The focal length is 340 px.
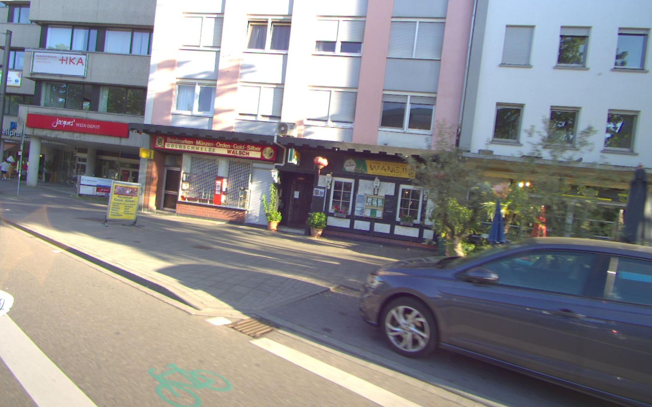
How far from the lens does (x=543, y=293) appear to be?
301 centimetres

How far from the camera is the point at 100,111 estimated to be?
23815 millimetres

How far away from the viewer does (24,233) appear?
8263mm

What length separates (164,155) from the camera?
16.6 m

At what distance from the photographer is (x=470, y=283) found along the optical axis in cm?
330

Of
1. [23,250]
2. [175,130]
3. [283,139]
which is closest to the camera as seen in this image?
[23,250]

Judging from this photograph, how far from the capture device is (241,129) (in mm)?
15189

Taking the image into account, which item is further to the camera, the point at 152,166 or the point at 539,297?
the point at 152,166

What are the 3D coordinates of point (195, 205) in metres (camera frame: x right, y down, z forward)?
(-6.11, -0.32, 15.56)

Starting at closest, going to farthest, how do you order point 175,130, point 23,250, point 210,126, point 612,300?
point 612,300, point 23,250, point 175,130, point 210,126

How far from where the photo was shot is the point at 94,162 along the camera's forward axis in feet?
96.5

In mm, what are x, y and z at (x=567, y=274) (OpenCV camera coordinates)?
(2725, 676, 3807)

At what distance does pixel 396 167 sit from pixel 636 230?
879 centimetres

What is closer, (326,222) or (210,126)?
(326,222)

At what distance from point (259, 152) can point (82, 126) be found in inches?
638

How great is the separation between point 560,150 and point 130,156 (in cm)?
3205

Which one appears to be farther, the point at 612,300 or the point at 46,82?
the point at 46,82

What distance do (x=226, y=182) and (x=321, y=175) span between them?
468 centimetres

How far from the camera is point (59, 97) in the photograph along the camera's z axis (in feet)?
84.6

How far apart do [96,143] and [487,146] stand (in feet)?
84.1

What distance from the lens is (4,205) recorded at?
45.1ft

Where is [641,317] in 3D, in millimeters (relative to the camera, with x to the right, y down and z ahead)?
(2482, 797, 2648)

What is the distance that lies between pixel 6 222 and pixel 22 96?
29.1 meters
